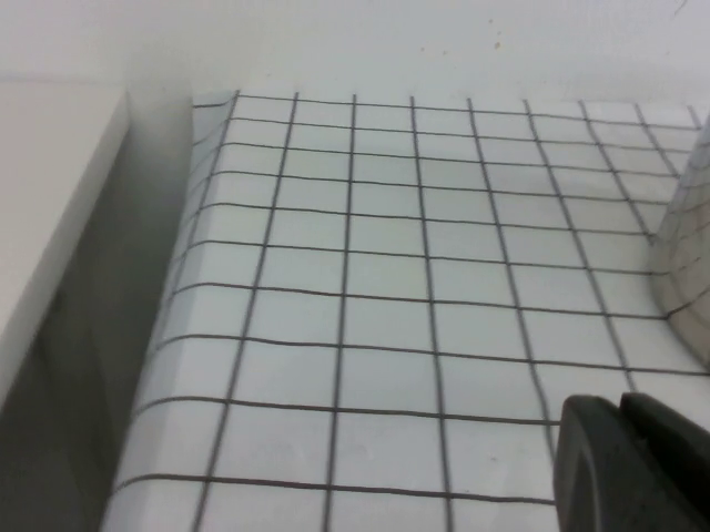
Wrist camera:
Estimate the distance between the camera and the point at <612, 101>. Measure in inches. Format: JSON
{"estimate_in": 23.0}
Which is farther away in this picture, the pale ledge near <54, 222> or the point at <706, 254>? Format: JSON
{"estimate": "pale ledge near <54, 222>"}
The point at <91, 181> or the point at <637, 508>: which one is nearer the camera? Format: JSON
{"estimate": "point at <637, 508>"}
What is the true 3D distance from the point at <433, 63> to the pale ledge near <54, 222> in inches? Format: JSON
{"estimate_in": 12.6}
